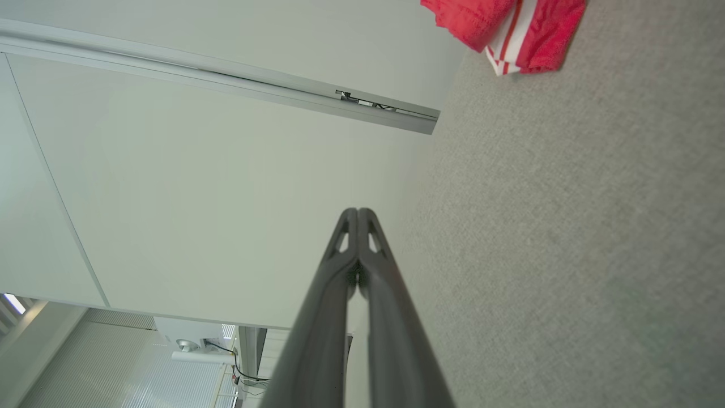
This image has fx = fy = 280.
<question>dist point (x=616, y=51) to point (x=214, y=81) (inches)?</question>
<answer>I get 27.9in.</answer>
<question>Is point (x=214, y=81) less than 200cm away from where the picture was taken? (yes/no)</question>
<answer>yes</answer>
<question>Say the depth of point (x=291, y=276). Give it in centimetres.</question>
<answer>I'd say 104.5cm.</answer>
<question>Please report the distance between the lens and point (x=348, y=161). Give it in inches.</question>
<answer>Its depth is about 30.3in.</answer>
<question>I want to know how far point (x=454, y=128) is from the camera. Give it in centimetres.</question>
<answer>I'd estimate 32.5cm.</answer>
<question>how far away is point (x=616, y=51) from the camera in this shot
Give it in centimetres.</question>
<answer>Roughly 14.3cm from the viewpoint.</answer>
